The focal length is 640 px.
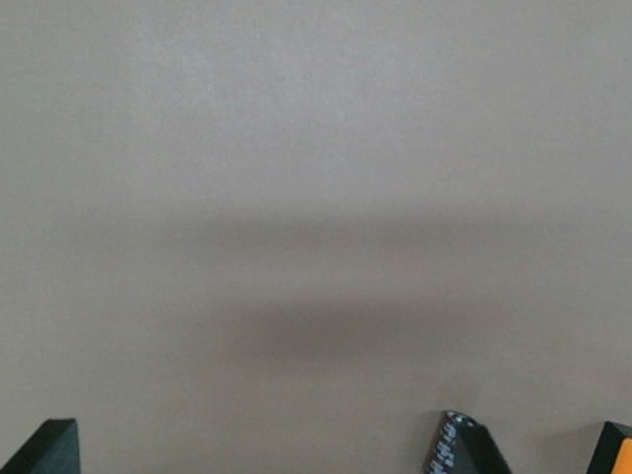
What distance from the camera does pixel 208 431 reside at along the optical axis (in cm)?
52.5

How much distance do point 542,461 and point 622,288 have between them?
15.7 cm

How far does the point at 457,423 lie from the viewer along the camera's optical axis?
508 mm

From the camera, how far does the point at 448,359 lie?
0.518 metres

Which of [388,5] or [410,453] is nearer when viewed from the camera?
[388,5]

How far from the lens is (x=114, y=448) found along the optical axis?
0.527 metres

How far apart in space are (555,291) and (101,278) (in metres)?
0.359

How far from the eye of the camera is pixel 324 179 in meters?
0.493

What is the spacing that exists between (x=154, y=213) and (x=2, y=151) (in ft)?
0.414

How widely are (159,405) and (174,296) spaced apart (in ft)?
0.300

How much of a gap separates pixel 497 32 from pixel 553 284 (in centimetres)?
20.2

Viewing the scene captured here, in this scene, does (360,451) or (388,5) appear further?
(360,451)

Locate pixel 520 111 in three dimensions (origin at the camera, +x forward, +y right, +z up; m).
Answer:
(0.486, 0.157, 0.097)

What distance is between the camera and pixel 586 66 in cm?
48.2

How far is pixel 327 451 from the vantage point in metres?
0.529

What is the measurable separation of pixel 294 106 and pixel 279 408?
242mm

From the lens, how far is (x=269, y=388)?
520 millimetres

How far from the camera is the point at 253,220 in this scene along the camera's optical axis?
49.8cm

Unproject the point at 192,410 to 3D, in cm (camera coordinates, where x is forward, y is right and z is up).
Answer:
(52.2, -10.0, -14.0)

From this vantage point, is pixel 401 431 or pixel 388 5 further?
pixel 401 431

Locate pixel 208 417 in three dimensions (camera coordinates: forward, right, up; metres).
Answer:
(0.523, -0.087, -0.145)
